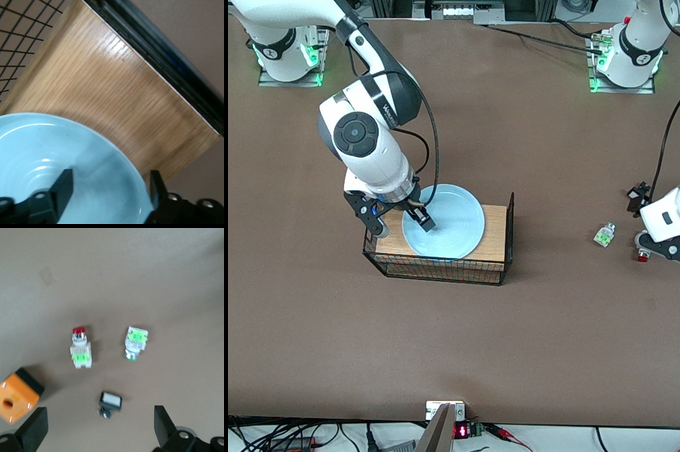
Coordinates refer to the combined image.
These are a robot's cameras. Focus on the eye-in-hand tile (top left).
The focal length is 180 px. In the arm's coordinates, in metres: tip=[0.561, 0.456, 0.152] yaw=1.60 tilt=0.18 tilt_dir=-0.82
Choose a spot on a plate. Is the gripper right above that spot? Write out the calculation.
Plate: pixel (25, 154)
Spot straight below the gripper: (112, 178)
Offset right in the image ≈ -0.074 m
Offset up in the image ≈ 0.025 m
Image right, in the arm's axes = (cos(yaw), sin(yaw)) = (cos(1.60), sin(1.60)) = (-0.029, 1.000)
Image up, in the arm's axes = (-sin(yaw), cos(yaw)) = (-1.000, -0.029)
Move = offset right × image right + offset up × image up = -0.074 × (-0.029, 1.000) + 0.025 × (-1.000, -0.029) = (-0.023, -0.075) m
Goal = tip + move = (0.561, 0.456) + (-0.023, -0.075) = (0.538, 0.381) m
Length of the move = √((-0.023)² + (-0.075)²) = 0.078 m
Lined up (within 0.02 m)? 0.078 ≥ 0.02, so no
